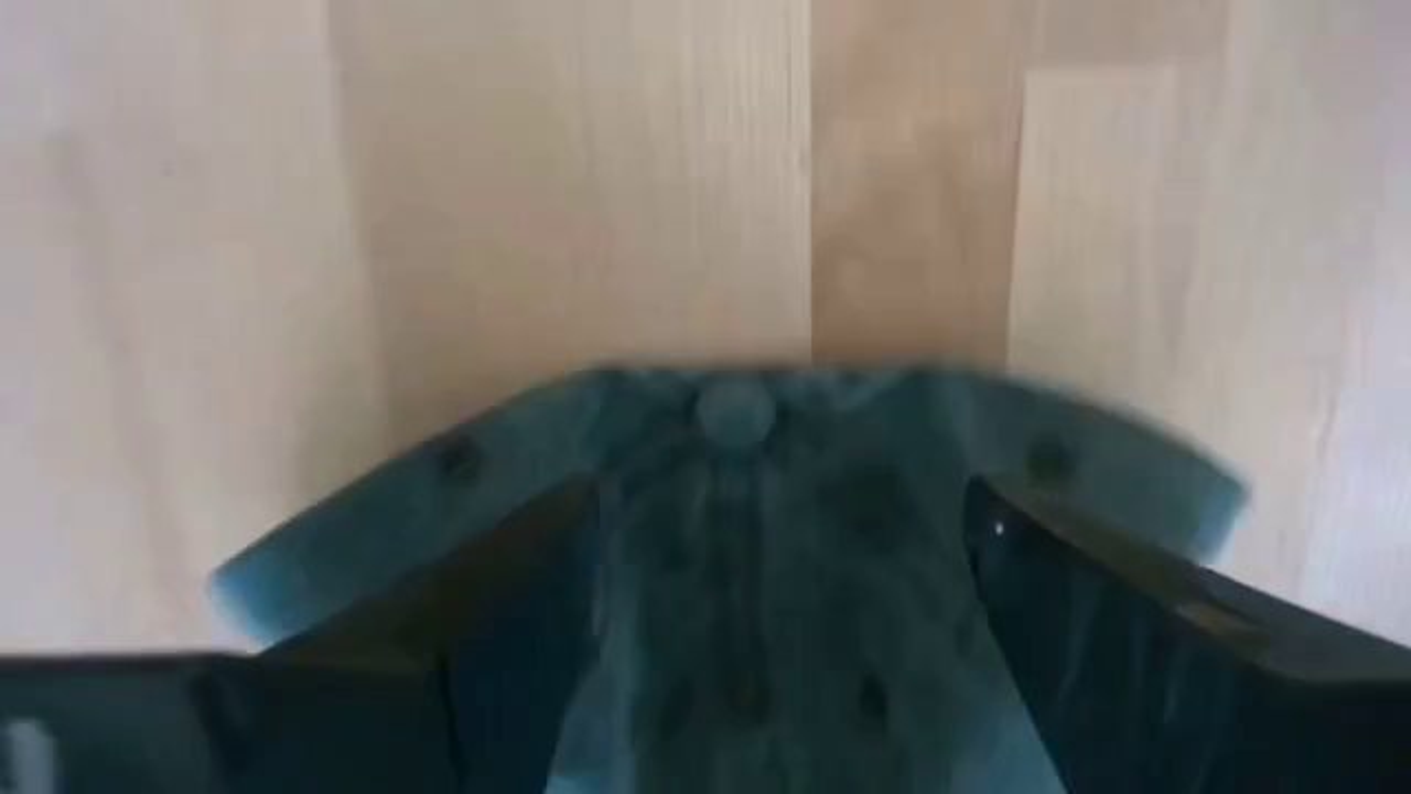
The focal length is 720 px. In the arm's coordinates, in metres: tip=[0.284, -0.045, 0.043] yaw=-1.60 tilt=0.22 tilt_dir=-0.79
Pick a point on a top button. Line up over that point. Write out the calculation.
Top button: pixel (733, 413)
Where the gripper would land: (736, 465)
Offset right in the picture ≈ 0.000 m
Offset up in the picture ≈ 0.008 m
Picture right, in the arm's axes = (cos(yaw), sin(yaw)) = (cos(-1.60), sin(-1.60)) = (-0.029, -1.000)
Picture up, in the arm's axes = (-sin(yaw), cos(yaw)) = (1.000, -0.029)
Move = offset right × picture right + offset up × picture up = 0.000 × (-0.029, -1.000) + 0.008 × (1.000, -0.029) = (0.008, 0.000) m
Goal = tip + move = (0.284, -0.045) + (0.008, 0.000) = (0.292, -0.045) m
Distance to move = √(0.008² + 0.000²) = 0.008 m
Already lined up (within 0.02 m)? 0.008 < 0.02, so yes
